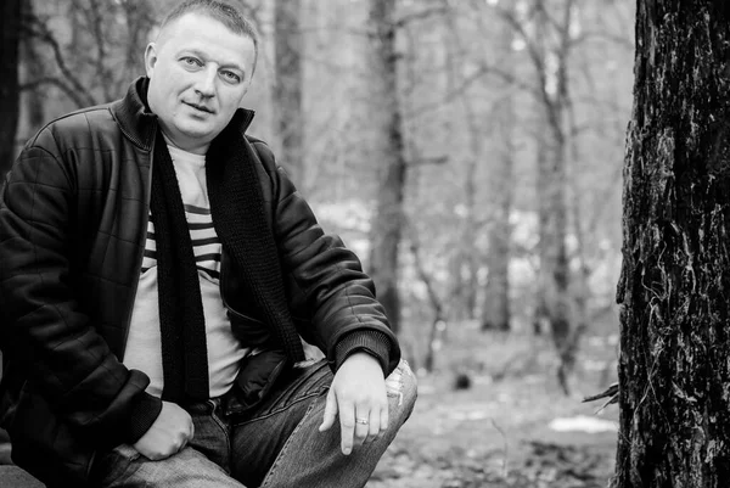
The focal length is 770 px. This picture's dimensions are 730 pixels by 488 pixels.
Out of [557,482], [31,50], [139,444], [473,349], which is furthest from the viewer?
[473,349]

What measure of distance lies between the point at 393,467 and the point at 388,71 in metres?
5.69

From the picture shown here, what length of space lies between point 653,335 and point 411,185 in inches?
348

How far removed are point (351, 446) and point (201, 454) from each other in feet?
1.44

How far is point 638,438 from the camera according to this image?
2.42 metres

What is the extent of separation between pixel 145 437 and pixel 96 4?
324 centimetres

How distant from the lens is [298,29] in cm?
843

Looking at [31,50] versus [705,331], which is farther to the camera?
[31,50]

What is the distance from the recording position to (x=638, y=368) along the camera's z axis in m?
2.42

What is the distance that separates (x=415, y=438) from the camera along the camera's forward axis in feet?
16.3

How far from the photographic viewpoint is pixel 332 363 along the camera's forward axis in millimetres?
2258

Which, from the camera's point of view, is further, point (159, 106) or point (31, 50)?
point (31, 50)

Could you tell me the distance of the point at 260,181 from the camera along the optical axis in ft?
8.07

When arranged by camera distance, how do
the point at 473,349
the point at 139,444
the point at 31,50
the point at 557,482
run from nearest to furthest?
the point at 139,444 → the point at 557,482 → the point at 31,50 → the point at 473,349

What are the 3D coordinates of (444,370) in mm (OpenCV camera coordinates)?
(1215, 1930, 11727)

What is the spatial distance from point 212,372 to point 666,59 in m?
1.64

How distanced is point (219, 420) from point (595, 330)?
10.3m

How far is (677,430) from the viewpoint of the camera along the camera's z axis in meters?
2.30

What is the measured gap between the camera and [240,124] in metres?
2.47

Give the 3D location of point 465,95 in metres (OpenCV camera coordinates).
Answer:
(1.47, -2.18, 11.28)

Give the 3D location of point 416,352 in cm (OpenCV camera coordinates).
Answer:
(75, 156, 1108)

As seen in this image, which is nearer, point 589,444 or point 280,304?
point 280,304

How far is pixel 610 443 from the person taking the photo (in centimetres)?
472
